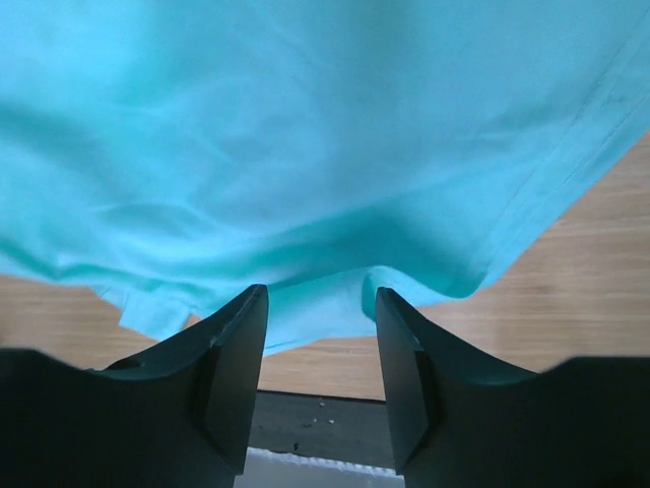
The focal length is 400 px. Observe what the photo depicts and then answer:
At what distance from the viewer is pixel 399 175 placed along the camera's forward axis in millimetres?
213

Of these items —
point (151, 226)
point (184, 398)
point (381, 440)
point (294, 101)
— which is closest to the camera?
point (184, 398)

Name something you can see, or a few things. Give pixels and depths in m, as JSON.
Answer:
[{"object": "mint cloth", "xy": [305, 122], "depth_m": 0.211}]

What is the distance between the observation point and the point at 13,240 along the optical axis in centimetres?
30.5

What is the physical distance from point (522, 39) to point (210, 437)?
0.18 m

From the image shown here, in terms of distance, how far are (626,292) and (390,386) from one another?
0.18 metres

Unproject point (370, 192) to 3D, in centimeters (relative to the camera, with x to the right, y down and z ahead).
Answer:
(2.4, -2.8, 22.0)

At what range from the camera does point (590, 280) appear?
22.4 centimetres

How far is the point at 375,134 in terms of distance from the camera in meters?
0.20

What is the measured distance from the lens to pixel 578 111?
176 mm

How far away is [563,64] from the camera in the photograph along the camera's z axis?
0.548 feet

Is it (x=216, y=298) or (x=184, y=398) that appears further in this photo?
(x=216, y=298)

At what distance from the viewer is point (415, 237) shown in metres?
0.23

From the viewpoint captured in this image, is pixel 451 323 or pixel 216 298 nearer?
pixel 451 323

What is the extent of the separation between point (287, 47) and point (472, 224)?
134mm

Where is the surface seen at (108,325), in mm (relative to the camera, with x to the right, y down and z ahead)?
(-220, 83, 397)

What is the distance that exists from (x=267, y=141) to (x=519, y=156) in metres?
0.13

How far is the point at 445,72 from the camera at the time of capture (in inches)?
7.11
